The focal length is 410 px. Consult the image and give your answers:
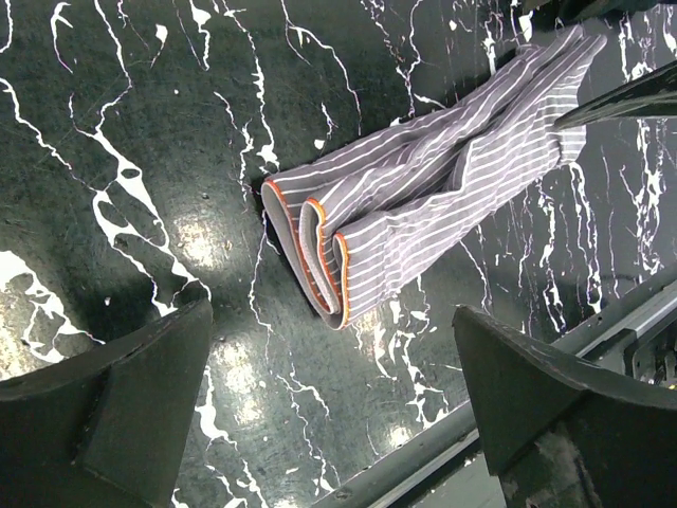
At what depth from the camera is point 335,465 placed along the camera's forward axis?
9.48 inches

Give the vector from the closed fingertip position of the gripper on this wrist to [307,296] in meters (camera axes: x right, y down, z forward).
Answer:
(-0.016, 0.002, 0.075)

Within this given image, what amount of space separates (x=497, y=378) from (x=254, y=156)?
15.6cm

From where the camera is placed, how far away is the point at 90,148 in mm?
173

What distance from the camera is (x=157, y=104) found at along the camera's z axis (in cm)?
18.5

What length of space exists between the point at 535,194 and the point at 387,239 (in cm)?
18.6

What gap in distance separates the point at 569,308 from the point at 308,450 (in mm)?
259

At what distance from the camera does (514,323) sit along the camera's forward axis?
0.319 meters

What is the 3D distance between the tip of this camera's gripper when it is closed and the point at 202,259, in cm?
8.2

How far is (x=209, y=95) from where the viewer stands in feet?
0.645

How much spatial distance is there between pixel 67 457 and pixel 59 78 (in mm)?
159

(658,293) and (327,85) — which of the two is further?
(658,293)

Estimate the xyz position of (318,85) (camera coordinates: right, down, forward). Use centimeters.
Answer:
(-1.2, -9.5, 22.6)

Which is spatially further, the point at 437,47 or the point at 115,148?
the point at 437,47

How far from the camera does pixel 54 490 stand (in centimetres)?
7.0

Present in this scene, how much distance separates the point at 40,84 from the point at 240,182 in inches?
3.47

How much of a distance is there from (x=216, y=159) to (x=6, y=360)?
0.120 meters

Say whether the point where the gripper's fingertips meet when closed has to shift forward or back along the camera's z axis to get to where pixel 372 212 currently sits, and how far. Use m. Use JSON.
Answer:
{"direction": "forward", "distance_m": 0.050}

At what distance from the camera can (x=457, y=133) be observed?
0.222m

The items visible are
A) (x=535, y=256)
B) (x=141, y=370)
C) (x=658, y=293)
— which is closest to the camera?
(x=141, y=370)

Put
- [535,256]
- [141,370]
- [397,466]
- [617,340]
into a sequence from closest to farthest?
[141,370] < [397,466] < [535,256] < [617,340]

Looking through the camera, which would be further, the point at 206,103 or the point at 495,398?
the point at 206,103

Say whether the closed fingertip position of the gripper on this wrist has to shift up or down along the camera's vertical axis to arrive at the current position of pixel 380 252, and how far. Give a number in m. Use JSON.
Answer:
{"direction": "up", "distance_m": 0.022}

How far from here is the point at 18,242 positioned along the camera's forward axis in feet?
0.529

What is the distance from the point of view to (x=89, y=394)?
7.5 cm

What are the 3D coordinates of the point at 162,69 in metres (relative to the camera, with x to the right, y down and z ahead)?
(-0.081, -0.086, 0.185)

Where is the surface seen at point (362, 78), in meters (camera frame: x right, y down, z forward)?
(0.013, -0.104, 0.240)
